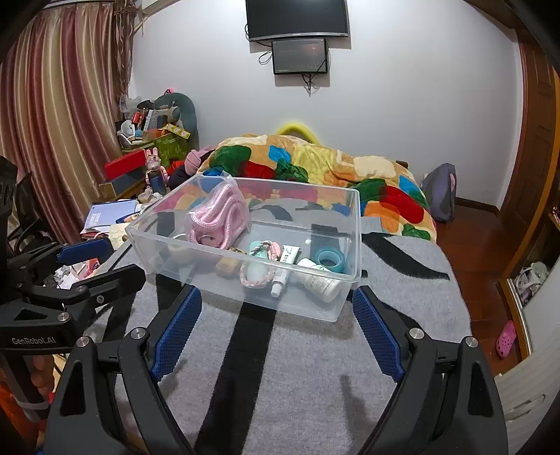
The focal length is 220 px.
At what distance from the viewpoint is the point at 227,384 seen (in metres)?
0.149

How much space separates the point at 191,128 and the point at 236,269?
1808 mm

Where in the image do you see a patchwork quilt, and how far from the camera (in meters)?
[315, 164], 0.830 meters

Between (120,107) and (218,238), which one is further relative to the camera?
(120,107)

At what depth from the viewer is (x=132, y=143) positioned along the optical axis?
1.431m

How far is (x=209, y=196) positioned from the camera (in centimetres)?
27.6

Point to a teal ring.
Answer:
(331, 261)

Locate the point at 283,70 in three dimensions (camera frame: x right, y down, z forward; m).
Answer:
(0.062, -1.172, 1.238)

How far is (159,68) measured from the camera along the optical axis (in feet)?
4.506

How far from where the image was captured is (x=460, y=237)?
3.866 ft

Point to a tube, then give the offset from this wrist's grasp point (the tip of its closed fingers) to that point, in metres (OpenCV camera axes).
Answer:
(283, 276), offset (0.006, 0.000, 0.046)

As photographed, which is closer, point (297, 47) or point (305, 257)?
point (305, 257)

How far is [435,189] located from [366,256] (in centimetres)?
155.1

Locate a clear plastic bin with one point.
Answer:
(315, 308)

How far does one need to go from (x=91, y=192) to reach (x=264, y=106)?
5.135 feet

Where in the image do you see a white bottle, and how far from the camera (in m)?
[320, 280], 0.166 m

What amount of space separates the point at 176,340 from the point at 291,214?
0.861 feet

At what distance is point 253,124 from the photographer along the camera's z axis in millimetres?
1633

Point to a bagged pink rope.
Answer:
[219,217]

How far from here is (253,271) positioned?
0.600 ft

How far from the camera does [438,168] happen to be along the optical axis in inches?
51.46

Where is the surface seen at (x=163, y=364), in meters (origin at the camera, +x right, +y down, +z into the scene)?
(-0.042, 0.049, 0.062)

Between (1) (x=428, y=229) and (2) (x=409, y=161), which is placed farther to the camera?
(2) (x=409, y=161)
